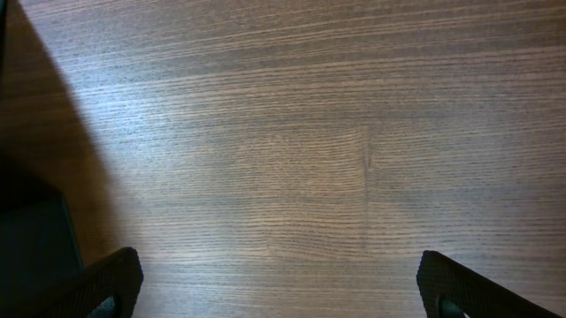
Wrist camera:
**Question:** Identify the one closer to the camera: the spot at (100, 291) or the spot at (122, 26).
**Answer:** the spot at (100, 291)

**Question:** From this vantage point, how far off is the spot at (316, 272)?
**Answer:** 8.9 inches

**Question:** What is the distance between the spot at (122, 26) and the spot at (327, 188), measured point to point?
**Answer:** 7.6 inches

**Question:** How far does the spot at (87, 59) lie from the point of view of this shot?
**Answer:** 8.6 inches

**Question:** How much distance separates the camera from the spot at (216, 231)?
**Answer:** 9.1 inches

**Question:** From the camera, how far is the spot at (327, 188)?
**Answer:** 8.4 inches

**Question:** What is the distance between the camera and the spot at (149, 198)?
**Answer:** 9.2 inches

